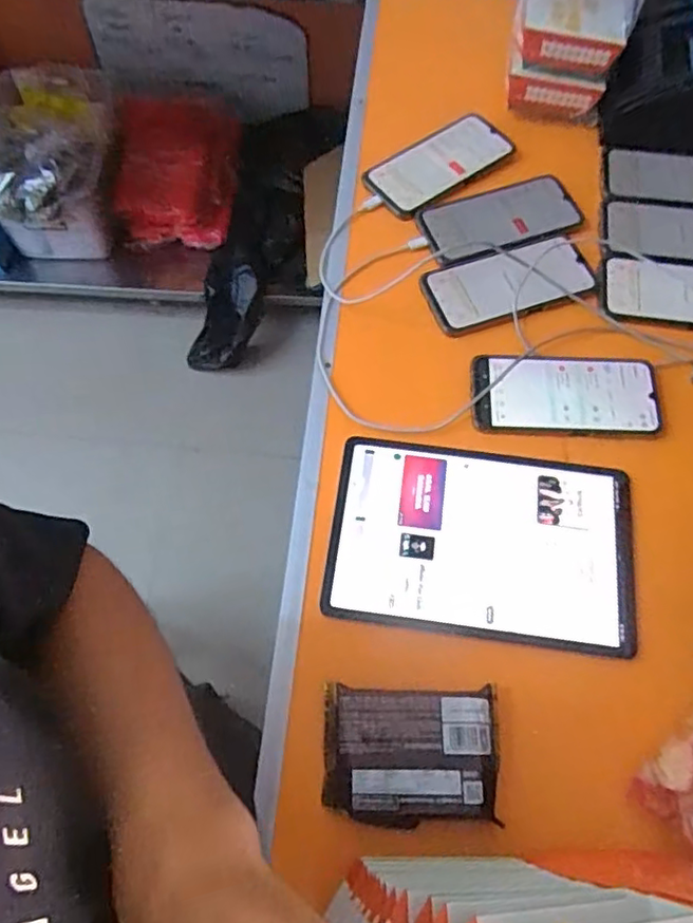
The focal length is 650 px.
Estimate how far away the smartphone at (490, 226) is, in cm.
69.6
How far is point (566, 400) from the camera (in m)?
0.597
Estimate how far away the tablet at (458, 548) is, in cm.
54.8
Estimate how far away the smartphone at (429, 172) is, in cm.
72.3
